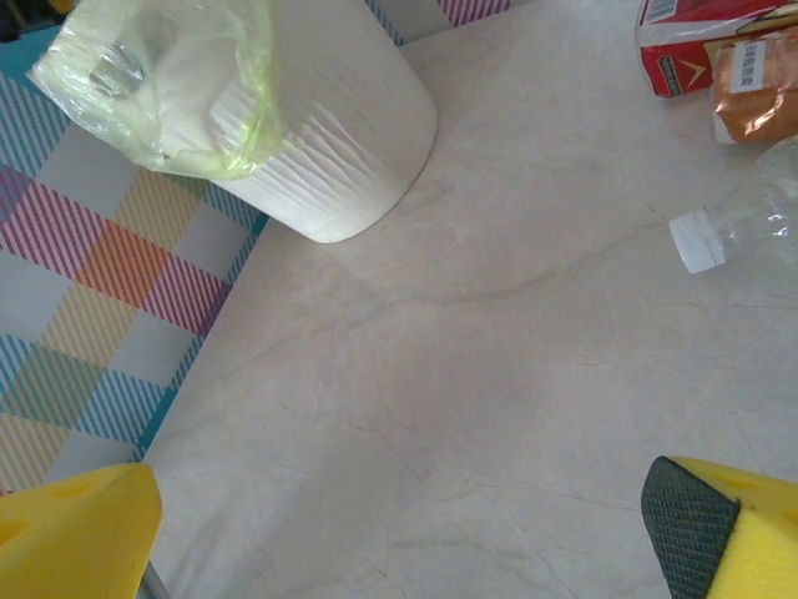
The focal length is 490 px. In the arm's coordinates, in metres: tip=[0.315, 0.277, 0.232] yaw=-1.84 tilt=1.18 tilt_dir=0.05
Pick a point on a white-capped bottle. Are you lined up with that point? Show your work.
White-capped bottle: at (754, 221)
Spot straight below the gripper: (676, 582)
Error right in the image ~ 0.093 m
Error up in the image ~ 0.144 m
Image right, in the arm's axes = (cos(yaw), sin(yaw)) = (cos(-1.84), sin(-1.84)) = (-0.266, -0.964)
Image up, in the arm's axes = (-sin(yaw), cos(yaw)) = (0.964, -0.266)
Move = error right * image right + error up * image up = 0.093 * (-0.266, -0.964) + 0.144 * (0.964, -0.266) = (0.114, -0.128) m
Goal = tip + move = (0.315, 0.277) + (0.114, -0.128) = (0.429, 0.149) m
Length of the move = sqrt(0.114**2 + (-0.128)**2) = 0.171 m
Lined up (within 0.02 m)? 0.171 >= 0.02, so no
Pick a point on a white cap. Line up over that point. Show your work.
White cap: at (693, 233)
Spot straight below the gripper: (676, 582)
Error right in the image ~ 0.067 m
Error up in the image ~ 0.151 m
Image right, in the arm's axes = (cos(yaw), sin(yaw)) = (cos(-1.84), sin(-1.84)) = (-0.266, -0.964)
Image up, in the arm's axes = (-sin(yaw), cos(yaw)) = (0.964, -0.266)
Move = error right * image right + error up * image up = 0.067 * (-0.266, -0.964) + 0.151 * (0.964, -0.266) = (0.128, -0.105) m
Goal = tip + move = (0.315, 0.277) + (0.128, -0.105) = (0.443, 0.172) m
Length of the move = sqrt(0.128**2 + (-0.105)**2) = 0.166 m
Lined up already (within 0.02 m)? 0.166 >= 0.02, so no
